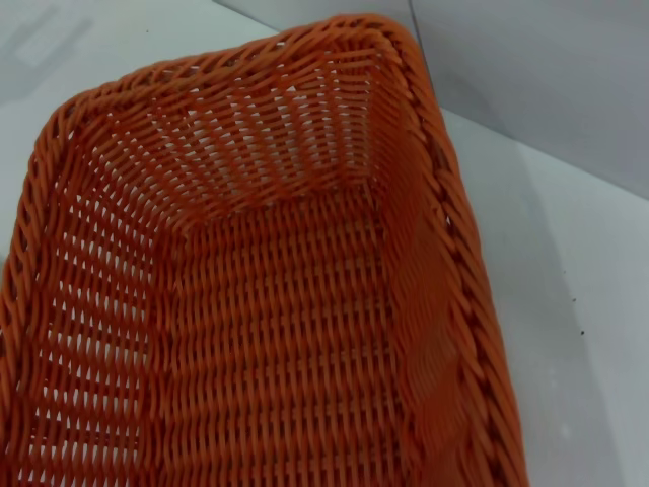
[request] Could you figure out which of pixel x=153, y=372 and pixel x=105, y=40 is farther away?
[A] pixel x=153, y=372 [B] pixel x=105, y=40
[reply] B
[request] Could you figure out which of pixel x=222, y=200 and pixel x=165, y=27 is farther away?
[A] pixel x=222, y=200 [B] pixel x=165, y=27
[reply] B
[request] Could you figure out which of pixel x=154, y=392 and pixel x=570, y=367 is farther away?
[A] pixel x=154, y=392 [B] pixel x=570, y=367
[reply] A
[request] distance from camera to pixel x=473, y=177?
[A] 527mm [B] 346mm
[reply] B
